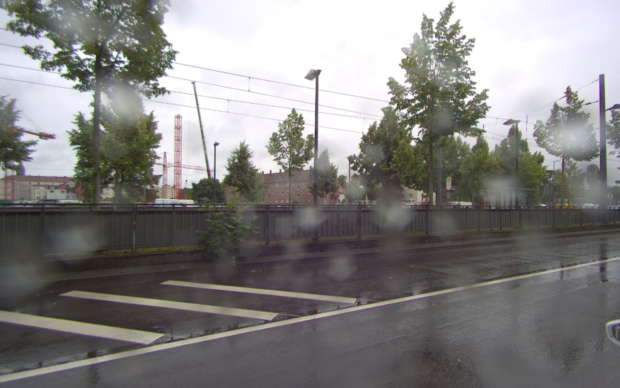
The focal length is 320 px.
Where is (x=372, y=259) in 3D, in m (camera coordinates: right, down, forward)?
(1.67, 1.68, 8.51)

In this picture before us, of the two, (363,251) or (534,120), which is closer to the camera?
(363,251)

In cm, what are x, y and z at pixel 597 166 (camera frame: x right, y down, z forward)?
(1720, -157, 1908)

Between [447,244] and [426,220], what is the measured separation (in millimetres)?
977

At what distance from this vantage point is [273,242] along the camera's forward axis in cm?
810

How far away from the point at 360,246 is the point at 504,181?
5572 centimetres

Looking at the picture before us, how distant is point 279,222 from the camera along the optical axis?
314 inches

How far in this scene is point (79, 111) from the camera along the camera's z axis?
24.1 m

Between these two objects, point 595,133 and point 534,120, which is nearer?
point 534,120

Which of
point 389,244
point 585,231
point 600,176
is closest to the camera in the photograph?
point 389,244

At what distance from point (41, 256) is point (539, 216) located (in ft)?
57.2

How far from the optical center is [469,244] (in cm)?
1077

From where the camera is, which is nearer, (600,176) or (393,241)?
(393,241)

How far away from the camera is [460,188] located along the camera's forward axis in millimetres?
54095

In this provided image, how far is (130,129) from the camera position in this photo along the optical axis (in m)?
16.5

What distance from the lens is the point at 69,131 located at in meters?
24.2

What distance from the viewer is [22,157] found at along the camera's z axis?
79.1 ft

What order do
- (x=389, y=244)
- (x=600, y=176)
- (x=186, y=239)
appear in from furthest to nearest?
1. (x=600, y=176)
2. (x=389, y=244)
3. (x=186, y=239)

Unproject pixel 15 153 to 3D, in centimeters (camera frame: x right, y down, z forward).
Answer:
(-2164, -288, 2363)

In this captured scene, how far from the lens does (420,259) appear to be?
1051 cm

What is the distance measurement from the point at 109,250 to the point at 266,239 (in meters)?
3.22

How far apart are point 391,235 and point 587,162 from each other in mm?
17666

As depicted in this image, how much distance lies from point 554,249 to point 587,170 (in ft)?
26.9
